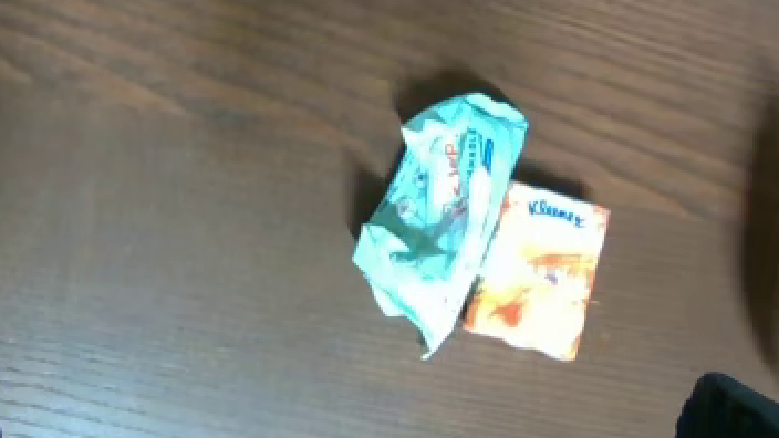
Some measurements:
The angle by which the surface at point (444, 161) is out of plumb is 60 deg.
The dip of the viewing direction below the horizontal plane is 75 deg.
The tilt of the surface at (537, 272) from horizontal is 7 deg.
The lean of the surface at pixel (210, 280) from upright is 90 deg.
